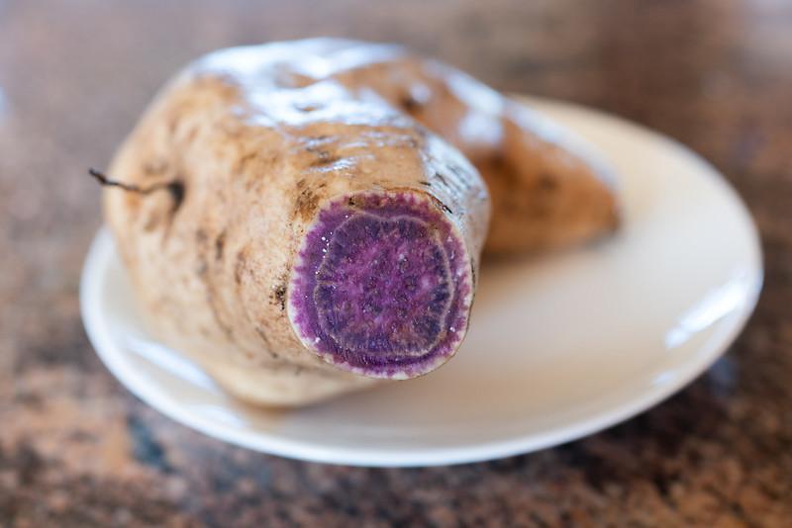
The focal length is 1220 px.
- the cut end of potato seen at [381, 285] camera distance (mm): 278
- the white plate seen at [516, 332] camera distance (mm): 380
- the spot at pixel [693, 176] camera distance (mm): 433
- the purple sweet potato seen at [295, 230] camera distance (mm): 286
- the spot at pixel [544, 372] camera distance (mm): 360
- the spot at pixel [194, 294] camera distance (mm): 333
